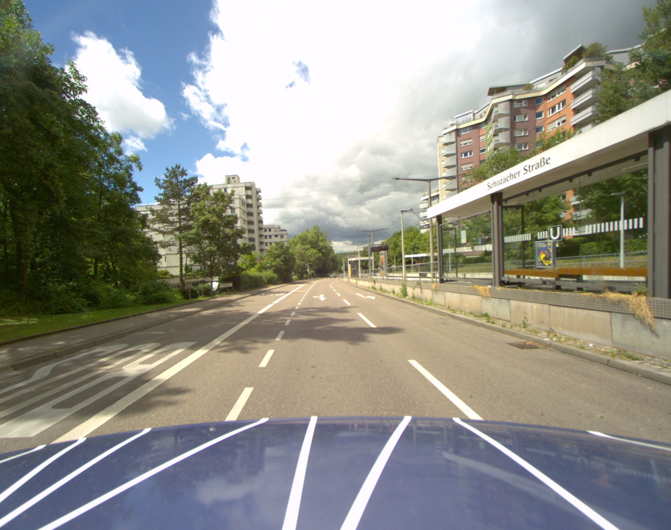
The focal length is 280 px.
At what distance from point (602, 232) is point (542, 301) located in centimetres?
175

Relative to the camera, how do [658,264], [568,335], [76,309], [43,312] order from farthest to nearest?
[76,309] > [43,312] > [568,335] > [658,264]

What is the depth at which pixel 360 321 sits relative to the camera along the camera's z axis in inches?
373

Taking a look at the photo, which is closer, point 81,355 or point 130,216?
point 81,355

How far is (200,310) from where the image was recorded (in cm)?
1277

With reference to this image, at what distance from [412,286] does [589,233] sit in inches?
366

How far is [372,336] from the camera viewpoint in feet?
23.8

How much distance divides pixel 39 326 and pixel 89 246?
26.4ft

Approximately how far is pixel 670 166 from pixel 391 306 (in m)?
9.84

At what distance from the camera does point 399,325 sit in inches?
341

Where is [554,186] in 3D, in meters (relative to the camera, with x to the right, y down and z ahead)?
(5.05, -1.79, 6.96)

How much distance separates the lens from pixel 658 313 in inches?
170

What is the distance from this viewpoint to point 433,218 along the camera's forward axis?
11.5m

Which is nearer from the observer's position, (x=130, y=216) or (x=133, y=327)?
(x=133, y=327)

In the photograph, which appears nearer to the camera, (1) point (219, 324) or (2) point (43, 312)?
(1) point (219, 324)

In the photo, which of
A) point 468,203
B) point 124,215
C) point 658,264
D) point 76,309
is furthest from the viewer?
point 124,215

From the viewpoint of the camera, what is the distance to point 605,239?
16.9ft

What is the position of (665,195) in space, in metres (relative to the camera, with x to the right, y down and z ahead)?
(4.52, -0.94, 4.25)

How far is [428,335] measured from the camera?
7232 millimetres

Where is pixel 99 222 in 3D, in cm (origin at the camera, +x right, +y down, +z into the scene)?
(-1680, -297, 1859)

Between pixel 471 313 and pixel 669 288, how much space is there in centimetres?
502

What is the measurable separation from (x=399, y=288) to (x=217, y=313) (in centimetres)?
1033

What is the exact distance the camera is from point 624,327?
15.6 ft
